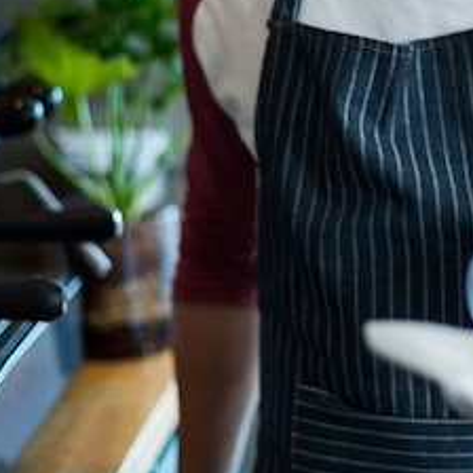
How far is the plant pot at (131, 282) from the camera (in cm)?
204.1
